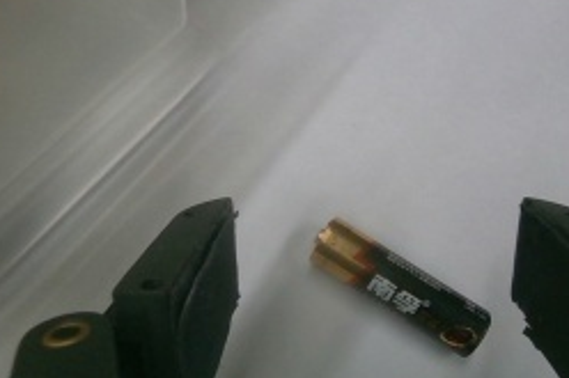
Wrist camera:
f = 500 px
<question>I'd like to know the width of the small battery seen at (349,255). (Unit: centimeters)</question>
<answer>1.2 cm</answer>
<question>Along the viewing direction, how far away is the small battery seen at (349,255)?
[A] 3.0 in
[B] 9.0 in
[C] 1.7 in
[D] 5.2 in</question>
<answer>[D]</answer>
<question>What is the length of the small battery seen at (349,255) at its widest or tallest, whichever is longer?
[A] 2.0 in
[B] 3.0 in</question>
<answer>[A]</answer>
